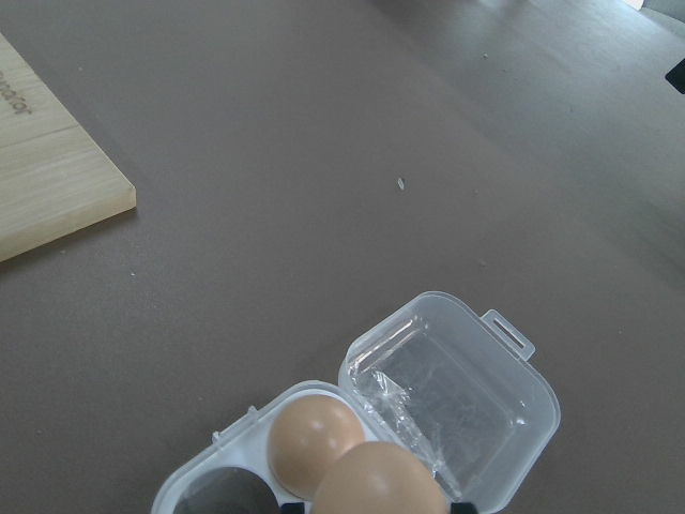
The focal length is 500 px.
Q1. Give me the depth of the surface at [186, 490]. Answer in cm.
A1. 19.7

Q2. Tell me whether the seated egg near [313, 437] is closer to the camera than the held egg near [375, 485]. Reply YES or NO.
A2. NO

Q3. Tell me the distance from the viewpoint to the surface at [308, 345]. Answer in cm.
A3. 28.8

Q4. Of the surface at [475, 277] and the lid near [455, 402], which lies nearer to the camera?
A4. lid near [455, 402]

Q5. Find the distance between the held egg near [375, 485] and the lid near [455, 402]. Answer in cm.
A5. 15.1

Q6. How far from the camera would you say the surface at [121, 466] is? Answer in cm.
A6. 22.3

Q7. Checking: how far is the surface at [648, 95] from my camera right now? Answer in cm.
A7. 66.0

